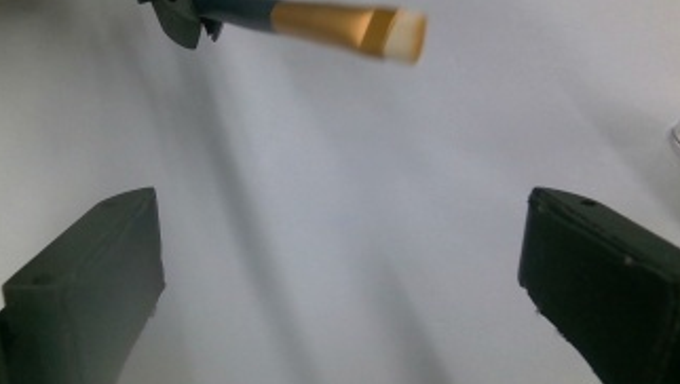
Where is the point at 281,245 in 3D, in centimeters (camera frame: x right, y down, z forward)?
(-2.4, 2.2, 18.5)

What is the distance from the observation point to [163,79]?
0.234m

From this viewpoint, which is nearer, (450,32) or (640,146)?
(640,146)

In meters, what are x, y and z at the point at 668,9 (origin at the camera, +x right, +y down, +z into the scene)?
(0.161, -0.090, 0.237)

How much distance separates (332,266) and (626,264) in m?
0.118

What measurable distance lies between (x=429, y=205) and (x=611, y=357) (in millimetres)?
117

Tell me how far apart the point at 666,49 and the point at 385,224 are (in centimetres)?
16.0

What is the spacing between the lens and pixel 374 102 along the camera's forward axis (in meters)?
0.218

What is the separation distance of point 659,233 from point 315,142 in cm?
13.8

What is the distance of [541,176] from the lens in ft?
0.638

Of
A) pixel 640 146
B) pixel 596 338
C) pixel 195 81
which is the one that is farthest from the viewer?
pixel 195 81

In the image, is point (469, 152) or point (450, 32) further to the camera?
point (450, 32)

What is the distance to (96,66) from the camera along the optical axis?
243 millimetres

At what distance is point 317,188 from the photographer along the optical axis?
0.197m

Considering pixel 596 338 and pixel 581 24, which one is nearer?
pixel 596 338

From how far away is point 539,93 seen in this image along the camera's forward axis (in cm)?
21.6

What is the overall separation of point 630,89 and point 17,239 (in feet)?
0.923

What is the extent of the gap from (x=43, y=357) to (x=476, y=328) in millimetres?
141

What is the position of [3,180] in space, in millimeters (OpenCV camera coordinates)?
(-164, -6, 208)

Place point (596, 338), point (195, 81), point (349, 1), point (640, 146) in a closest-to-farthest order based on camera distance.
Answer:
point (596, 338), point (640, 146), point (195, 81), point (349, 1)

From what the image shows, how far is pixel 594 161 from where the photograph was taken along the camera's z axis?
19.7 cm

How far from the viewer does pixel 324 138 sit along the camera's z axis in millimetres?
210

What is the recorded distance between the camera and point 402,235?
0.605 ft
